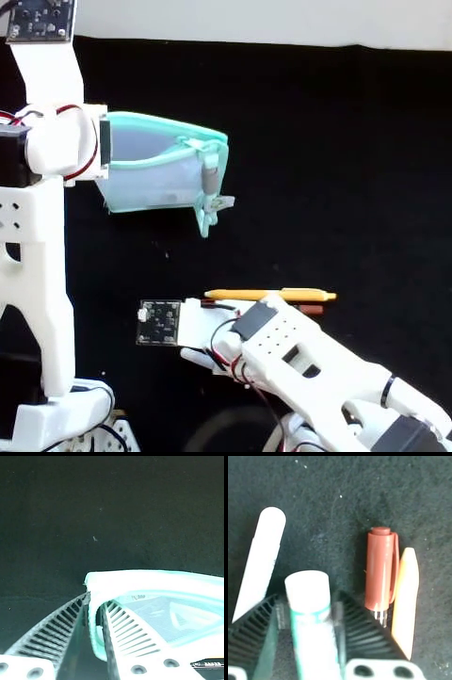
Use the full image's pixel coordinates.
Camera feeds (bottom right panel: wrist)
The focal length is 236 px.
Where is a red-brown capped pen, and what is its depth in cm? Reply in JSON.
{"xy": [380, 569], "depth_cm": 11.8}
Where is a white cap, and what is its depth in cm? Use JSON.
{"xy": [308, 592], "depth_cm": 11.0}
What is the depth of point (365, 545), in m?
0.124
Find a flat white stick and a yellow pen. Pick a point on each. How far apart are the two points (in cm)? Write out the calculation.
Flat white stick: pixel (260, 561), depth ≈ 11.6 cm
Yellow pen: pixel (405, 597), depth ≈ 12.5 cm
Gap across the image ≈ 7.7 cm
Depth gap = 12.5 - 11.6 = 0.9 cm
Straight-line distance = √(gap across the image² + depth gap²) = √(7.7² + 0.9²) = 7.8 cm
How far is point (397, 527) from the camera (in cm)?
12.2
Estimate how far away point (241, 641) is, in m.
0.093
